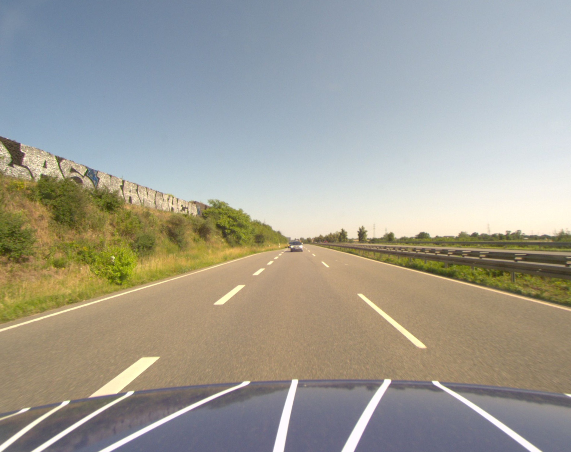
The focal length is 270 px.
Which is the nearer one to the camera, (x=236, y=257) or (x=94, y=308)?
(x=94, y=308)

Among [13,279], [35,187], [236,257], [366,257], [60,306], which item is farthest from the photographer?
[236,257]

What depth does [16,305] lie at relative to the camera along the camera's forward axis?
7.66 m

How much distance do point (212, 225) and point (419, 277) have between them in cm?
2662

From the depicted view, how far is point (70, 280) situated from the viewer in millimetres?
11506

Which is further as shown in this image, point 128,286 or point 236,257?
point 236,257

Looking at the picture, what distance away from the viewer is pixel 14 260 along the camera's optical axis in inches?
418

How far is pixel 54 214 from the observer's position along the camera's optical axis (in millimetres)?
15338

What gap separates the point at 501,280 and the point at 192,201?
4022cm

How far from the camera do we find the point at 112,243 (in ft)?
55.7

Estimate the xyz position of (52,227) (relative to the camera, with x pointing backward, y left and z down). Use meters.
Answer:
(-13.69, 11.21, 0.15)

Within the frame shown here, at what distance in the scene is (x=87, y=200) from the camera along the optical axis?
1602 cm

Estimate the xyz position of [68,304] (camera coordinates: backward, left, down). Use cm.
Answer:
(-763, 594, 218)

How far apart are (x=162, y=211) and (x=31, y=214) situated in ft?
51.7

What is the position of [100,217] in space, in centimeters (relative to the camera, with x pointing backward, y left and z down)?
(-1829, 1198, -47)

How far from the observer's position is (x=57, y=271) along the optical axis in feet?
38.8

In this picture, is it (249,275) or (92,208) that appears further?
(92,208)

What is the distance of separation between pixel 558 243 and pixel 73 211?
34419 mm

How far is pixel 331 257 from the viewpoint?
79.4 feet

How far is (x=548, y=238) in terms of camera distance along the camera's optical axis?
2593 centimetres

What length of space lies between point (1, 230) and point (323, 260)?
57.5 ft

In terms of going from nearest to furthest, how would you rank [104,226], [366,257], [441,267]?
[441,267] → [104,226] → [366,257]

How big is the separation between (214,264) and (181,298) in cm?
1254
